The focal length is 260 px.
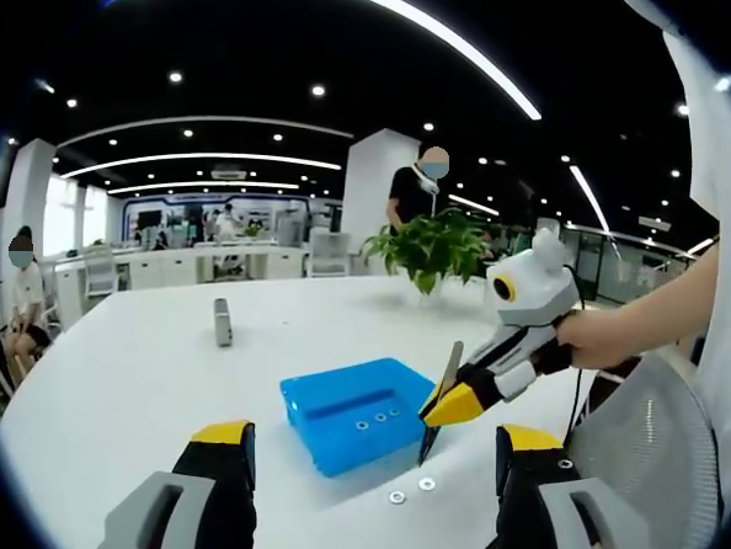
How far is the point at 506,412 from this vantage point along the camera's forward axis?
293mm

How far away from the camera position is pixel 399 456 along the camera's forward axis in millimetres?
226

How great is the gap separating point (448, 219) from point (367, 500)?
2.523ft

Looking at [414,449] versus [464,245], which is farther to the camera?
[464,245]

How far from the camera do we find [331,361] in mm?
438

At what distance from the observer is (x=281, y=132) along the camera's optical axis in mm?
3829

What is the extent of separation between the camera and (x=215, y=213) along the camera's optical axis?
182.32 inches

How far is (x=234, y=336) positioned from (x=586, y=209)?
6.374m

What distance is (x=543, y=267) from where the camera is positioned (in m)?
0.183

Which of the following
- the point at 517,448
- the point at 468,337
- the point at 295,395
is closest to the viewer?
the point at 517,448

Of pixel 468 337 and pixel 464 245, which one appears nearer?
pixel 468 337

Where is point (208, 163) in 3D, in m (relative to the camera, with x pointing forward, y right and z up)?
(4.306, -3.239, 2.380)

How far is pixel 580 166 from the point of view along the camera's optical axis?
2666mm

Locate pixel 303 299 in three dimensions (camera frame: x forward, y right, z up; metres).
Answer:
(0.826, -0.203, -0.080)

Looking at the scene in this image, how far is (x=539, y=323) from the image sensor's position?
0.179m

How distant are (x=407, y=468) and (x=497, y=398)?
124 millimetres

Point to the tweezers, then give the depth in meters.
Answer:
(452, 362), 0.201 meters

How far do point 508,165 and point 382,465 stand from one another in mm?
4697
